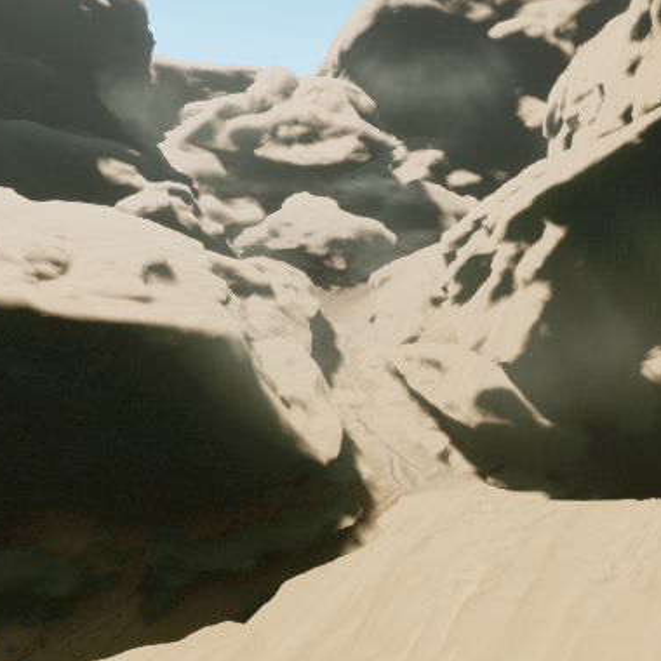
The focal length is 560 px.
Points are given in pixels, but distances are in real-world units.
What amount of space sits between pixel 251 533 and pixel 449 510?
15.1 metres

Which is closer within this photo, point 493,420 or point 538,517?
point 538,517

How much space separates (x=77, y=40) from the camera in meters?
64.2

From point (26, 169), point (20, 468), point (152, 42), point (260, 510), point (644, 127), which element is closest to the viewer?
point (20, 468)

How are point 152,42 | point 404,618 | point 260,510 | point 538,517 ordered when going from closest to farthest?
point 404,618, point 538,517, point 260,510, point 152,42

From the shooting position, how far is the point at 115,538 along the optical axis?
86.1ft

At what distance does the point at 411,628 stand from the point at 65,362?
66.6 feet

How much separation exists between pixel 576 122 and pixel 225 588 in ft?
164

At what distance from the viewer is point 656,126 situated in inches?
1209

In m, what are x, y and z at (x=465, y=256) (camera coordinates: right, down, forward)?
(10.10, -5.45, 39.87)

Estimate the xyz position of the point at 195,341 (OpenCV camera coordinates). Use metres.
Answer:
(-6.19, 0.50, 27.38)

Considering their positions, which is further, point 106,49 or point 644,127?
point 106,49

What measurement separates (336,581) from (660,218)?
27.7m

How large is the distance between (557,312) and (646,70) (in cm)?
2004

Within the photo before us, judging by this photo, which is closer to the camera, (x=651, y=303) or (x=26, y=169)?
(x=651, y=303)

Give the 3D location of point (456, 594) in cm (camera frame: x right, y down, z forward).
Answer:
(243, 495, 1039)

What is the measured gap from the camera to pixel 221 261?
45.0 meters

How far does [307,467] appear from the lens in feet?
93.6

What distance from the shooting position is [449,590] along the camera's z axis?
10554 mm

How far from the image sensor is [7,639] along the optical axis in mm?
23728

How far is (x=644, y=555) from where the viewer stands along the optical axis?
9.96 metres

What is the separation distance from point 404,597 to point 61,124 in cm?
6344

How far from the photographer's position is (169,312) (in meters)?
27.7
